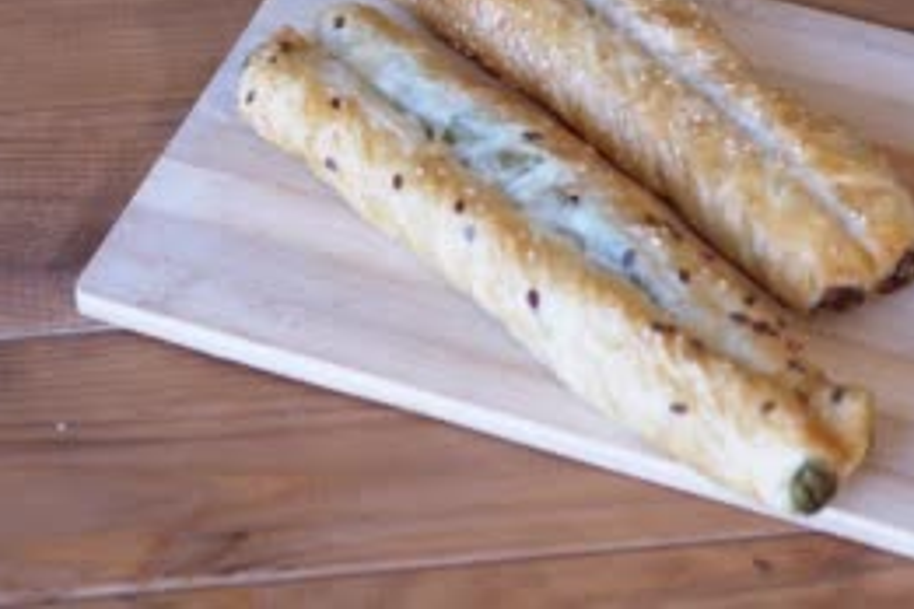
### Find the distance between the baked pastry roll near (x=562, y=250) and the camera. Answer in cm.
89.0

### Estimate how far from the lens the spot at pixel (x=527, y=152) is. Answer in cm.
92.2

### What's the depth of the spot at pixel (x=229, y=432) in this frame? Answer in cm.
89.6

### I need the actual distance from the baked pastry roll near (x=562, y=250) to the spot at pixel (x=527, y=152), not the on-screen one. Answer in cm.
4.2

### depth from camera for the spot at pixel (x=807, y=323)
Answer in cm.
90.1

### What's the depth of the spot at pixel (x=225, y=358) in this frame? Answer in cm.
91.2

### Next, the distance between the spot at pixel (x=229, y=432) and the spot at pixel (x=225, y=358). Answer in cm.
2.5

